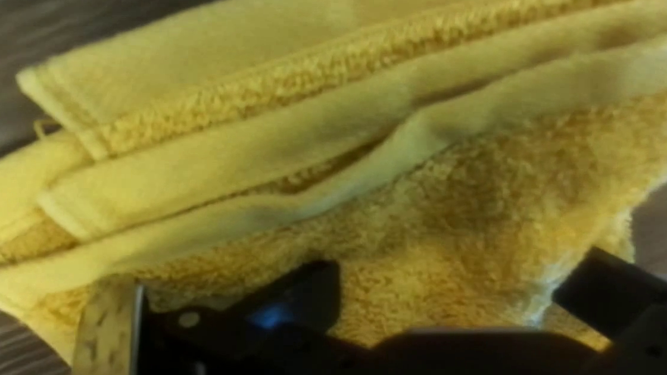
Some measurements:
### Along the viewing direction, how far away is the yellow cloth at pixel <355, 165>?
0.118 meters

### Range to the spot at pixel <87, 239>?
0.119 meters

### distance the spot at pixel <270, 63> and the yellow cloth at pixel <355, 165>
0.034 meters

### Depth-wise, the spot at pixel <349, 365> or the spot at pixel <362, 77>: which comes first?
the spot at pixel <349, 365>

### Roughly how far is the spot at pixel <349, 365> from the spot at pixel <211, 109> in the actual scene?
0.068 meters

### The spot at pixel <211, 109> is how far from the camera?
0.109 meters

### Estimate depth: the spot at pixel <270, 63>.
0.107 meters

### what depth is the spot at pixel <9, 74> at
0.105 meters

